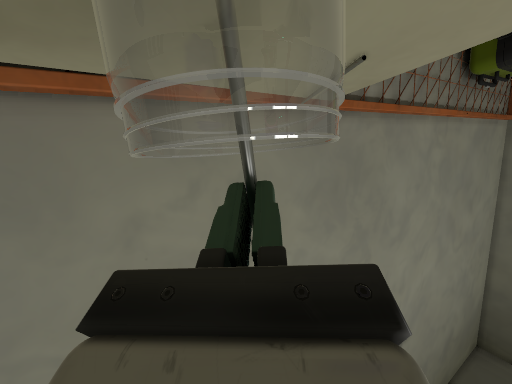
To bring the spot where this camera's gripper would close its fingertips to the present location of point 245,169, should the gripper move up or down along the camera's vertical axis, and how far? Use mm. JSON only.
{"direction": "up", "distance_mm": 22}

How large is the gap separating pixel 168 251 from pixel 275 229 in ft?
1.343

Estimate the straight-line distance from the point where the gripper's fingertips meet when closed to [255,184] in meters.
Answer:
0.016

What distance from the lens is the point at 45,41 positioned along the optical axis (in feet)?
0.645

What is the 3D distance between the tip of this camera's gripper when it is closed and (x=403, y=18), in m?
0.269

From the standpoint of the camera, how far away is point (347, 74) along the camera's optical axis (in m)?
0.343

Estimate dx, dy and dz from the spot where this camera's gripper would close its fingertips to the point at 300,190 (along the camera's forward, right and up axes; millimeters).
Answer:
(439, 137, 12)

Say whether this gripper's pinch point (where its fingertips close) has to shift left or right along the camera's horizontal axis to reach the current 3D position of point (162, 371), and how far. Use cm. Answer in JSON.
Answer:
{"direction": "left", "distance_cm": 2.2}

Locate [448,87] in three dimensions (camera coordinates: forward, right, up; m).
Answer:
(0.912, 0.939, 0.510)

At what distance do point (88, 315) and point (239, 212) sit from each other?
0.066 metres

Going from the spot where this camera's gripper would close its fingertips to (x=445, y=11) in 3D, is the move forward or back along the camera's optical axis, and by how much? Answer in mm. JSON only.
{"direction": "forward", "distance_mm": 70}

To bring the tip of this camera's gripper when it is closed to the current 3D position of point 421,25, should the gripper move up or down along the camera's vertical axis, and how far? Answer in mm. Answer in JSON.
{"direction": "up", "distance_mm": 205}

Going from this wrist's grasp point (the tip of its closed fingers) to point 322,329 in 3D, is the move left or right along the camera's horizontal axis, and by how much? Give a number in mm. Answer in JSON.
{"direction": "right", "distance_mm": 19}

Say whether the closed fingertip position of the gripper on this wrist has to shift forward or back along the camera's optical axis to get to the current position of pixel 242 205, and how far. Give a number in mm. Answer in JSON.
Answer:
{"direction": "back", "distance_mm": 23}

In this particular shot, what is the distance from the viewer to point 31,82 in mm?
277

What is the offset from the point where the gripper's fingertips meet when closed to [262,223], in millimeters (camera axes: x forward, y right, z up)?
(-42, 4, -7)

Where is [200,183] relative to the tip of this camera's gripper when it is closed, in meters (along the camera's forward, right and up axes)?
(0.303, -0.127, 0.028)

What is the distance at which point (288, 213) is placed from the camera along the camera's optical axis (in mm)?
560

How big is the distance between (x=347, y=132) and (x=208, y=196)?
50.9cm

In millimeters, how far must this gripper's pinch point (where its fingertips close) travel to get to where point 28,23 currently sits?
267
